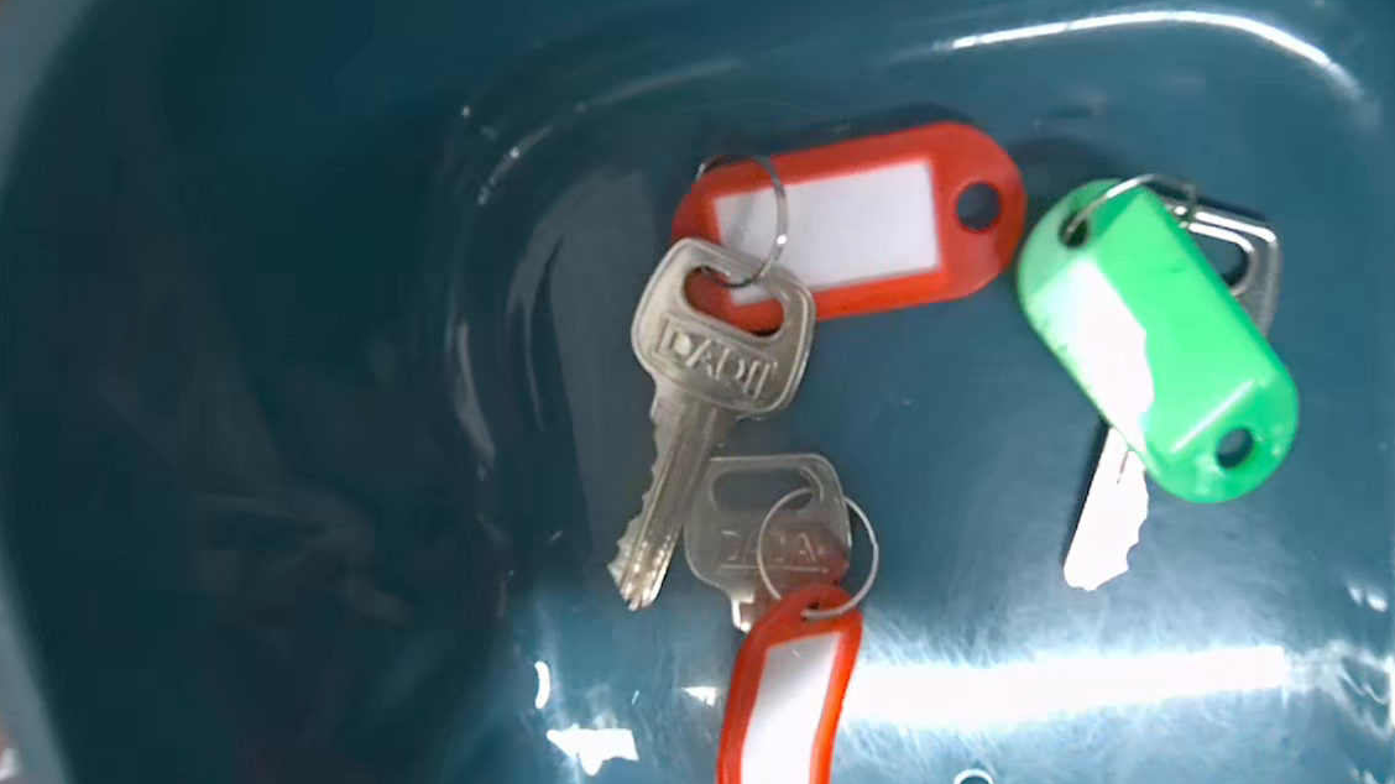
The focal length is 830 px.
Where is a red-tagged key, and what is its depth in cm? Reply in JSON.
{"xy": [783, 709], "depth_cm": 12.1}
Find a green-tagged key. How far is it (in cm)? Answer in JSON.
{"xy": [1145, 328], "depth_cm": 10.8}
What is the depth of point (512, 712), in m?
0.132
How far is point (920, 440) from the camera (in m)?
0.121
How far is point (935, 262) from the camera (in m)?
0.114
